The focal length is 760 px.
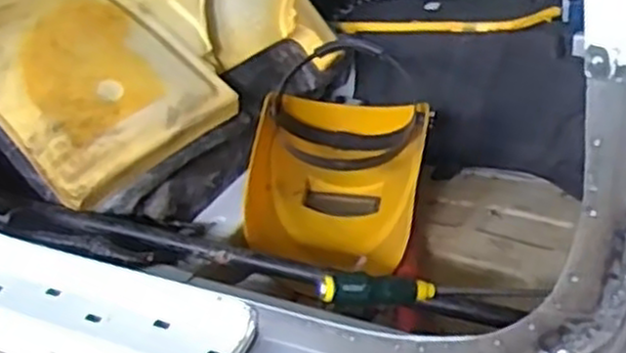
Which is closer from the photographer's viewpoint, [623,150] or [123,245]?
[623,150]

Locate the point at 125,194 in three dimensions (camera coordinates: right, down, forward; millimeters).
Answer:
(-258, 24, 1042)

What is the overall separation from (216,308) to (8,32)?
59.7cm

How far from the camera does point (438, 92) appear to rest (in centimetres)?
126.1

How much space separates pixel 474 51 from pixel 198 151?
1.562 ft

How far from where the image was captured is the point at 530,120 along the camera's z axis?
1.216m

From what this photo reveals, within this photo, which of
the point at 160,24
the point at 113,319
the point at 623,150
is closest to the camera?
the point at 623,150

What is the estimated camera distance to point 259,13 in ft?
4.011

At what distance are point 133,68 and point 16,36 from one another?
0.186m

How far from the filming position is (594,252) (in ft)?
1.857

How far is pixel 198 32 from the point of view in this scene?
1.161 metres

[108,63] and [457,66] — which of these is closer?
[108,63]

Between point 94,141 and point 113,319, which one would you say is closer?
point 113,319

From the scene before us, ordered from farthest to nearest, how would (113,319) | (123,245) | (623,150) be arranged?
(123,245)
(113,319)
(623,150)

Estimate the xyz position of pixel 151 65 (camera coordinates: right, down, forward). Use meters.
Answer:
(-0.237, -0.164, 1.112)

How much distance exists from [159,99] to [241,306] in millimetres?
389

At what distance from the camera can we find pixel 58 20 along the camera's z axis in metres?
1.136

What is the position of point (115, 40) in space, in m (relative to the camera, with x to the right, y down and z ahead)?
(-0.299, -0.206, 1.144)

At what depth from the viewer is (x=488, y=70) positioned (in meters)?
1.217

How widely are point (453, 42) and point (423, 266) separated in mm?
412

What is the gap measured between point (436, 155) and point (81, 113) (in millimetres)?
555

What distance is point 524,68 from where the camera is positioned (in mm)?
1206

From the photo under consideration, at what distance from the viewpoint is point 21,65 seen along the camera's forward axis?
41.87 inches
